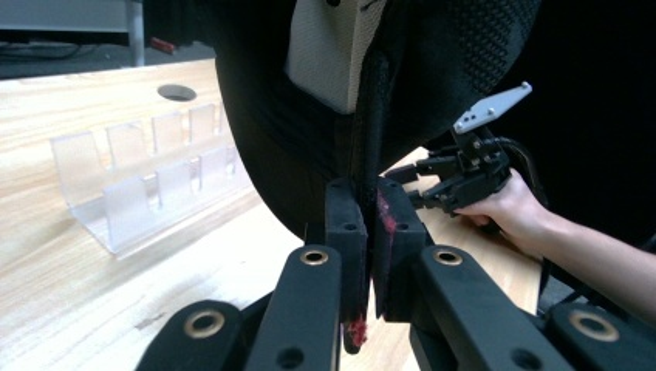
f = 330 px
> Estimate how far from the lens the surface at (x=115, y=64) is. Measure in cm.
179.4cm
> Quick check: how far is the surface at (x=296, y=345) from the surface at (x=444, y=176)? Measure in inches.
15.3in
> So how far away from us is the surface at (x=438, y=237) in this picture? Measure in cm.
38.8cm
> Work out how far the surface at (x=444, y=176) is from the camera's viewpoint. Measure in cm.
40.9cm
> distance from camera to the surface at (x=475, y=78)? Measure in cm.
8.1cm
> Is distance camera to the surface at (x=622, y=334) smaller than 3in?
Yes
